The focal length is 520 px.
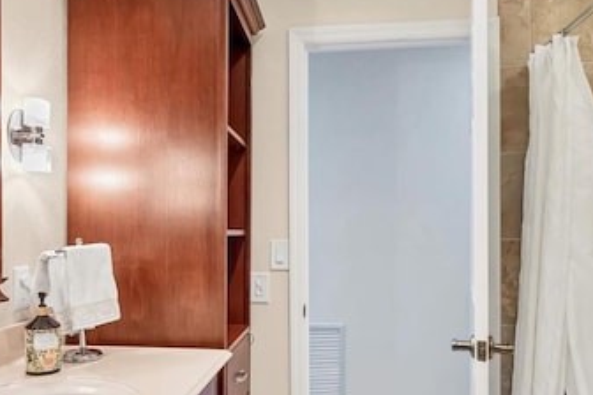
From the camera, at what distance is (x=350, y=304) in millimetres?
3185

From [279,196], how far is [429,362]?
62.5 inches

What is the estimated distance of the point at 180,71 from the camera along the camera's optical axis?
174cm

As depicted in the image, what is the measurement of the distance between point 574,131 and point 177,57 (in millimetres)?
1384

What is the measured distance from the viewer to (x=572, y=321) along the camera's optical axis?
1.83m

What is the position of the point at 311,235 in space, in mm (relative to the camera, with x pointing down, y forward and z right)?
(241, 3211, 84)

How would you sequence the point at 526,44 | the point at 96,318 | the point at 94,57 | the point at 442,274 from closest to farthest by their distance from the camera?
the point at 96,318, the point at 94,57, the point at 526,44, the point at 442,274

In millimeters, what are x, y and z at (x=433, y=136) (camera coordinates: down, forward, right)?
(-352, 3192, 803)

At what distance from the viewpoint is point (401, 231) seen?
3167mm

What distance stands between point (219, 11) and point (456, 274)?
212 cm

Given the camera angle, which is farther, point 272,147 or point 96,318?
point 272,147

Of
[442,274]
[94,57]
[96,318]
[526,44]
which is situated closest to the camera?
[96,318]

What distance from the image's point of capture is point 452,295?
313cm

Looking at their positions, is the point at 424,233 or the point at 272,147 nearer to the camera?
the point at 272,147

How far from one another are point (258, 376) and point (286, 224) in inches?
26.5

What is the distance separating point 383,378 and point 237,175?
5.58 feet

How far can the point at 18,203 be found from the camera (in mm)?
1486

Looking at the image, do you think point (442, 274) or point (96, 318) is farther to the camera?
point (442, 274)

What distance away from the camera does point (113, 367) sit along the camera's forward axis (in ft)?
4.61

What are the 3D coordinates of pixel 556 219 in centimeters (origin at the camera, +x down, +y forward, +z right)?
(8, 186, 90)

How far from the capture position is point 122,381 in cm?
127

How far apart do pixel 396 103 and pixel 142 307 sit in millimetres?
2089

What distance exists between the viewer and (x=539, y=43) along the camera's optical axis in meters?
2.24
